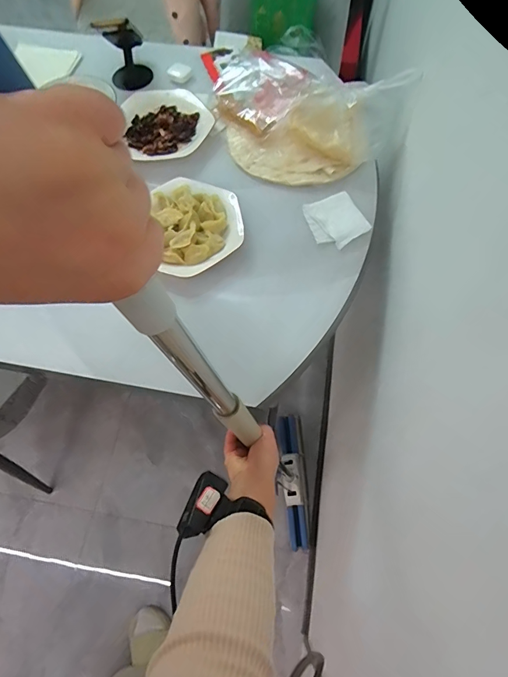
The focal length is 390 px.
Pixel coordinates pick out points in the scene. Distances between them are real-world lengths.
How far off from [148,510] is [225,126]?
1059 millimetres

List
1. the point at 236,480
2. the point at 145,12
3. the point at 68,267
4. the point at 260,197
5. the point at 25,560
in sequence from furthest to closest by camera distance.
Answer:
the point at 145,12
the point at 25,560
the point at 260,197
the point at 236,480
the point at 68,267

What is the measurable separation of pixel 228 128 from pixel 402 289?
0.479 m

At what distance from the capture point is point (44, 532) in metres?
1.138

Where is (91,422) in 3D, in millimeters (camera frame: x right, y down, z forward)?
(-519, 268, 1251)

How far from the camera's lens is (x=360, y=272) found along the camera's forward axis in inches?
26.24

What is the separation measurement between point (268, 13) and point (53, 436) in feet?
4.847

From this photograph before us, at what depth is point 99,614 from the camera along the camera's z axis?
3.418 feet

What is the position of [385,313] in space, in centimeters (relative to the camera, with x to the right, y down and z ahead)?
(23.4, -4.4, 69.6)

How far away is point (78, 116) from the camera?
0.401 ft

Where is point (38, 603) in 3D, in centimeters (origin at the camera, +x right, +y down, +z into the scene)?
(-58.2, 71.5, 106.1)

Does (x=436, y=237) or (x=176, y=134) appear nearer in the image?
(x=436, y=237)

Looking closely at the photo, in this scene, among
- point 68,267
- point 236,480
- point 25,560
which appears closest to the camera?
point 68,267

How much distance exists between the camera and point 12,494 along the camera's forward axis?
3.794 ft

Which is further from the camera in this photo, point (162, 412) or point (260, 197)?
point (162, 412)

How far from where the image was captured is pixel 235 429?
553mm

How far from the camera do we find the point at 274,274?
2.190 feet

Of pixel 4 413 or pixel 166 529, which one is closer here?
pixel 4 413

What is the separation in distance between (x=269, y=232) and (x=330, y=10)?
1.013m

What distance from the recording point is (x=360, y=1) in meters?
1.790

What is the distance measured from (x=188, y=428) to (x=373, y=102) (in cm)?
98.1

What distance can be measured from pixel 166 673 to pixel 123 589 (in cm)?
90.9

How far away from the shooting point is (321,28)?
1.261 metres
